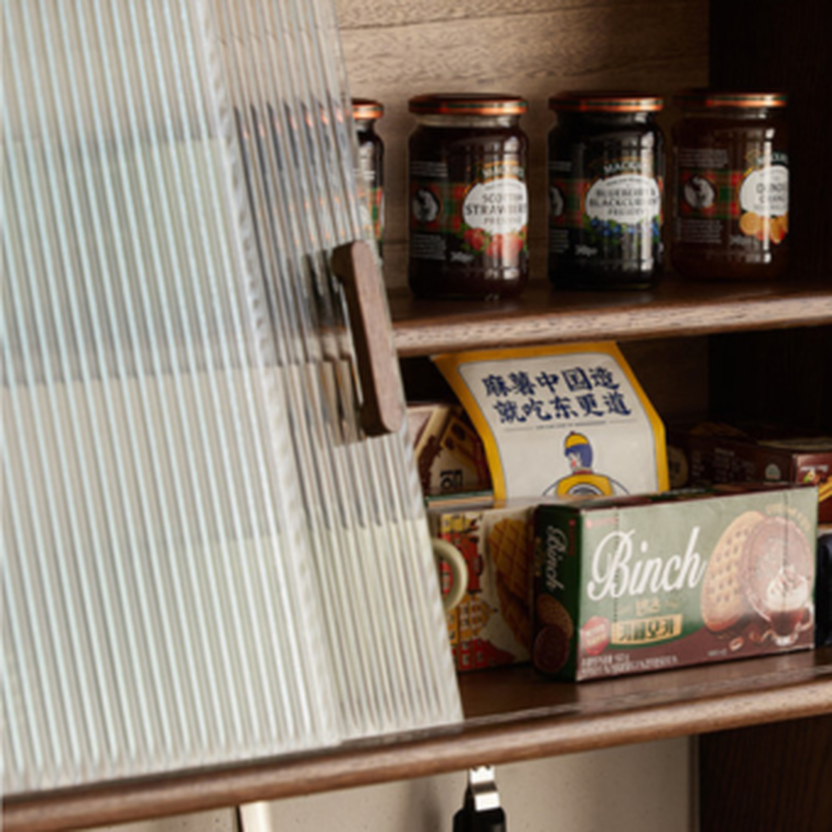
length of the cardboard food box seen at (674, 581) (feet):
0.5
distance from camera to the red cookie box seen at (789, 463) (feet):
5.0
